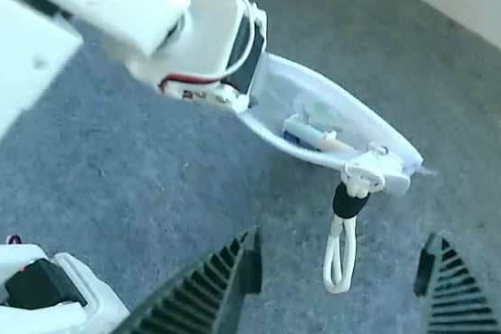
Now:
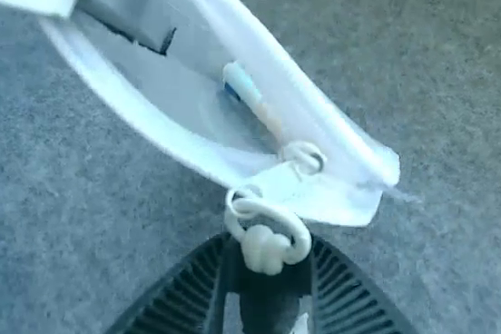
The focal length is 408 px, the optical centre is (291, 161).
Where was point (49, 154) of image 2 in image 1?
[158, 158]
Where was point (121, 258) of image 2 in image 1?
[206, 240]
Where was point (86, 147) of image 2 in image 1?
[184, 156]
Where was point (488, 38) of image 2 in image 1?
[492, 106]
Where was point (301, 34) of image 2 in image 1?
[346, 86]
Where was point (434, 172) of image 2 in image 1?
[431, 209]
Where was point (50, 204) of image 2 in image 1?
[158, 196]
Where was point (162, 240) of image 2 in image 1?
[234, 231]
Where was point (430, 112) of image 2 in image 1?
[436, 161]
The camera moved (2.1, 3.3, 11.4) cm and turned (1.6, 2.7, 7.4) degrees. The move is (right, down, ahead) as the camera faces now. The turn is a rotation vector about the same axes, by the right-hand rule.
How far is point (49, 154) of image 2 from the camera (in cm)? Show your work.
In image 1: (158, 158)
Lens distortion: small
Corrected for the turn = (158, 158) rotated by (-1.6, -2.7, -7.4) degrees = (138, 188)
Parallax in x = 138 - 49 = 89 px
Pixels from centre = 138 - 291 = -153 px
Depth = (focal length × move right - pixels from centre × move ahead) / parallax = (408 × 2.1 - (-153) × 11.4) / 89 = (856.8 - (-1744.2)) / 89 = 2601 / 89 = 29.2 cm
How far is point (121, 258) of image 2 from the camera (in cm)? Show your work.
In image 1: (206, 240)
Lens distortion: small
Corrected for the turn = (206, 240) rotated by (-1.6, -2.7, -7.4) degrees = (197, 264)
Parallax in x = 197 - 121 = 76 px
Pixels from centre = 197 - 291 = -94 px
Depth = (focal length × move right - pixels from centre × move ahead) / parallax = (408 × 2.1 - (-94) × 11.4) / 76 = (856.8 - (-1071.6)) / 76 = 1928.4 / 76 = 25.4 cm
